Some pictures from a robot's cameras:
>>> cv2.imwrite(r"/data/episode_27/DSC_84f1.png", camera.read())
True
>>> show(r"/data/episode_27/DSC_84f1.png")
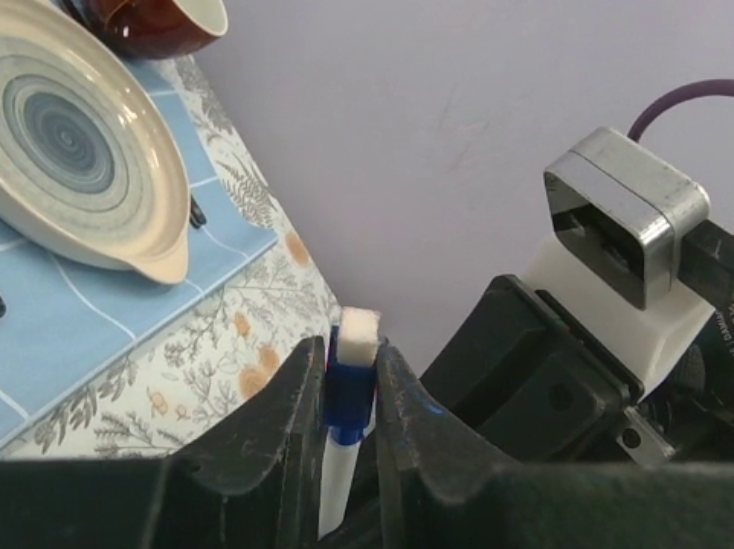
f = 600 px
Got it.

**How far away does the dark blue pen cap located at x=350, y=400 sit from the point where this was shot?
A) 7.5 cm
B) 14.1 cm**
B

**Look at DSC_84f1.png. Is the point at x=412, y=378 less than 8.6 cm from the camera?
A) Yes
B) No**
B

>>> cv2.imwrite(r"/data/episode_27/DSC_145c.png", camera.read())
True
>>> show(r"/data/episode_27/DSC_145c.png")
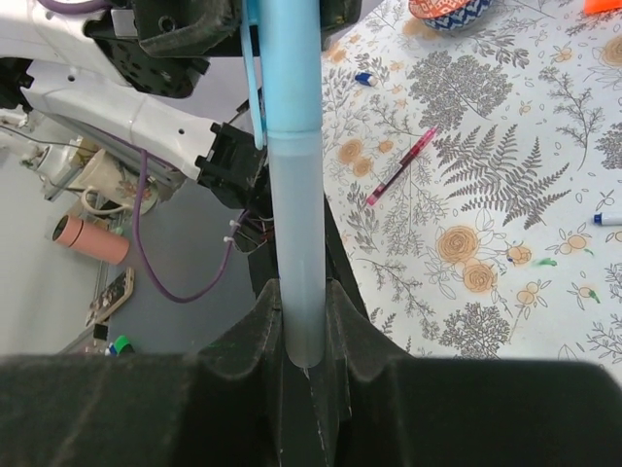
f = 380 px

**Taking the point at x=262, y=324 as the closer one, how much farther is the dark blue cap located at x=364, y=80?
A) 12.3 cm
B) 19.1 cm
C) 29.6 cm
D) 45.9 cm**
D

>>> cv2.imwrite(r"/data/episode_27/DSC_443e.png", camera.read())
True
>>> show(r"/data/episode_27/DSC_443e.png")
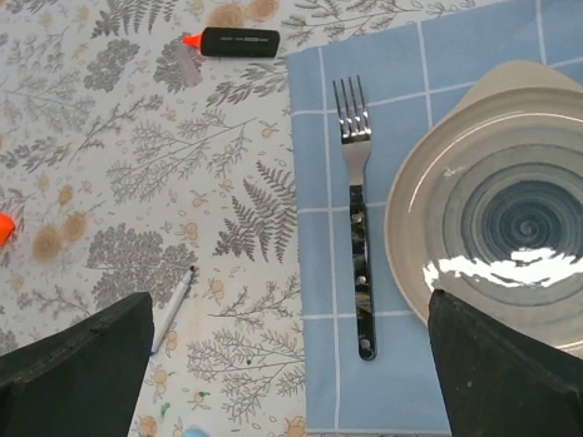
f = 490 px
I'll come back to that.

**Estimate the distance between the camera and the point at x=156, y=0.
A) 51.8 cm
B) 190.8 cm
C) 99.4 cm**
A

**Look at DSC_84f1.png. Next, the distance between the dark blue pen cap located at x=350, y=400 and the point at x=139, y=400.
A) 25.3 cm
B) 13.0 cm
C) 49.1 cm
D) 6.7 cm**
A

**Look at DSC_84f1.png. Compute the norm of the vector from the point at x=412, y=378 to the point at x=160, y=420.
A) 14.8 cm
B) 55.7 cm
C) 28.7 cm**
C

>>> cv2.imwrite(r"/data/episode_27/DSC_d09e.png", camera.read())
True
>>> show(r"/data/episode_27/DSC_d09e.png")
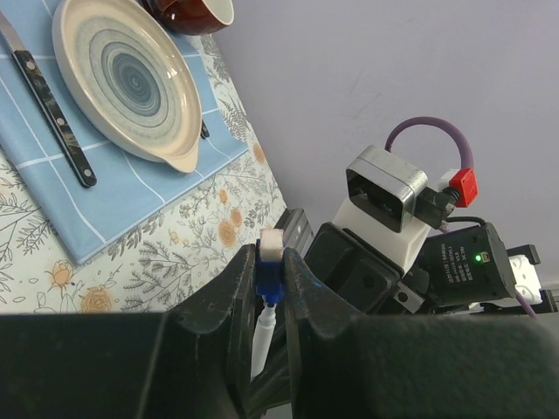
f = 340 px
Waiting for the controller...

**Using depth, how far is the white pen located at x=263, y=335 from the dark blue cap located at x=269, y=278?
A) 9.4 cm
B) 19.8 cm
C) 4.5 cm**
C

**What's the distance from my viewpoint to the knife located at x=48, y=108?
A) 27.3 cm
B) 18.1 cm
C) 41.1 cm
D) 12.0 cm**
A

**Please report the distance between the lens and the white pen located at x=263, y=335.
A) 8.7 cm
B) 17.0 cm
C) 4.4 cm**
B

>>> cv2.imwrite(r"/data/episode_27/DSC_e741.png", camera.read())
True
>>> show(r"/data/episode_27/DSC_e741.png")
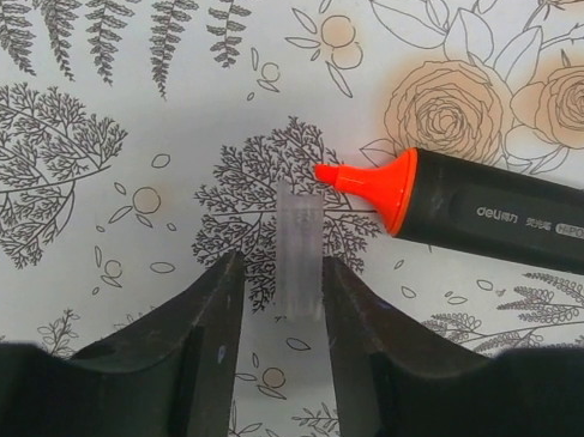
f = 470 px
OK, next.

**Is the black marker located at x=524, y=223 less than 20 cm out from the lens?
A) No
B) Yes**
B

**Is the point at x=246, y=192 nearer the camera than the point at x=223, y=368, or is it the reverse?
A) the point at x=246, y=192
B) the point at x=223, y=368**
B

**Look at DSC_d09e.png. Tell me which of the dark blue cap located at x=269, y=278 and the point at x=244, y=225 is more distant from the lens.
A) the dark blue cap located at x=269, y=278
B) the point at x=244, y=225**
B

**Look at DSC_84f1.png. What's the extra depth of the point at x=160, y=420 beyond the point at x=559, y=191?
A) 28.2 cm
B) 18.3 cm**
B

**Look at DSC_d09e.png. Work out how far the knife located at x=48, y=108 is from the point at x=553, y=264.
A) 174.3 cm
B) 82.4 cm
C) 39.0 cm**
B

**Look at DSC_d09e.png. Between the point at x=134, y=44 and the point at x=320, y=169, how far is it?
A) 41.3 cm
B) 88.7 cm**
A

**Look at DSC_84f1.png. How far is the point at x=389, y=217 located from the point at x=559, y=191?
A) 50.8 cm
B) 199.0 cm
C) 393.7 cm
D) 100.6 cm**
A

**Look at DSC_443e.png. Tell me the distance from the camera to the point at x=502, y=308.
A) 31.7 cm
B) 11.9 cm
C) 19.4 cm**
A

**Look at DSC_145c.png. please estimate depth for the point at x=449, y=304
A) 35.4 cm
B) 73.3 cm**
A

